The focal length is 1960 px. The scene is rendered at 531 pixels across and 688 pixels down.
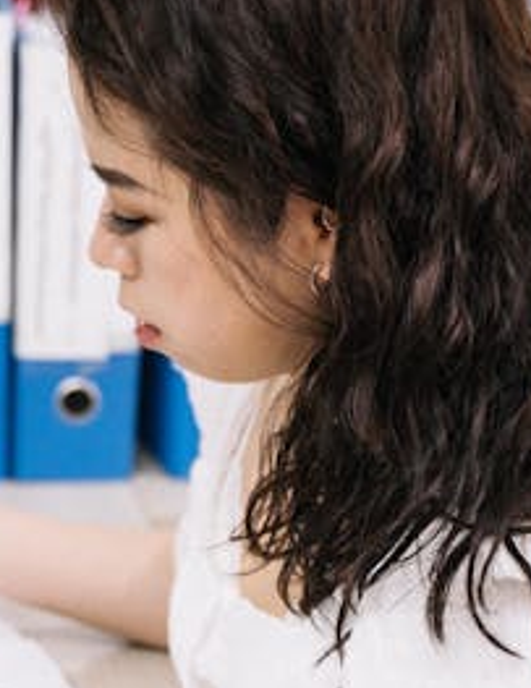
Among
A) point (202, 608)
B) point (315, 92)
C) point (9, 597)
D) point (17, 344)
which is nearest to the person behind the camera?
point (315, 92)

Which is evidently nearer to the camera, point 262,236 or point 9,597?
point 262,236

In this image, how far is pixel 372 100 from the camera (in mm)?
864

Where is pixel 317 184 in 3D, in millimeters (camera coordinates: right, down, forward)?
(23, -71, 890)

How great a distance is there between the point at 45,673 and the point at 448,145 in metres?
0.51

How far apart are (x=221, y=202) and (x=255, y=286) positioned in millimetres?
47

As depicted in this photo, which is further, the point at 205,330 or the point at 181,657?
the point at 181,657

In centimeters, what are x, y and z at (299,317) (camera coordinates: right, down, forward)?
(2, -1, 94)

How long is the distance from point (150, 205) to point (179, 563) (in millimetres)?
379

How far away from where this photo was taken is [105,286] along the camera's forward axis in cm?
158

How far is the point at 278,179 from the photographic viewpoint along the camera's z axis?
888mm

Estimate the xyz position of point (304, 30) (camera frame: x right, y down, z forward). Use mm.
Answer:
(16, -135, 864)

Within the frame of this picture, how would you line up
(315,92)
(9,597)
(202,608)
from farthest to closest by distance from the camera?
1. (9,597)
2. (202,608)
3. (315,92)

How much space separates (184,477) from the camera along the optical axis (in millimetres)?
1651

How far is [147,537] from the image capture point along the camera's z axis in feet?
4.37

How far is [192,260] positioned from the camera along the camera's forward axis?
0.94 m

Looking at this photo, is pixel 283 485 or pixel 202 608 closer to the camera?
pixel 283 485

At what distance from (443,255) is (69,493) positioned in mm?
784

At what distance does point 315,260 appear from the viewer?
3.02 ft

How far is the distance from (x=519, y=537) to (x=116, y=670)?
496 mm

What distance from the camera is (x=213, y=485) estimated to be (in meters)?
1.21

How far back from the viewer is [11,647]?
127 cm

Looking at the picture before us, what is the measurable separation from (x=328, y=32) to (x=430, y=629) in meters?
0.26
